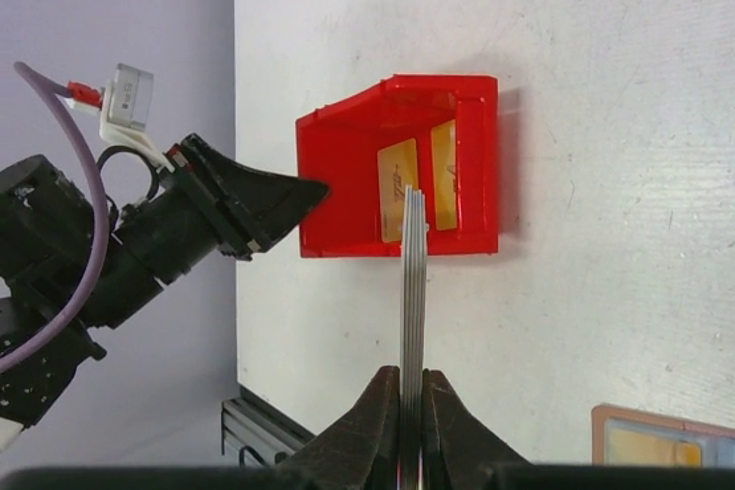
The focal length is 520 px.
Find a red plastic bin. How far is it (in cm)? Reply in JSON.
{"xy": [348, 139], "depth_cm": 46.1}
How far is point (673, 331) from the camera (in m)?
0.302
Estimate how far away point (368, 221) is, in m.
0.491
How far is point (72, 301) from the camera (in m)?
0.334
